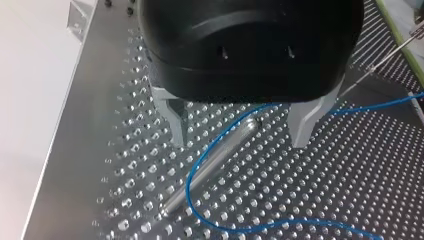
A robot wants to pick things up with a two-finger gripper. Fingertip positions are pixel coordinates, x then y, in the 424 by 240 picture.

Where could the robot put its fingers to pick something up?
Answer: [[210, 150], [249, 147]]

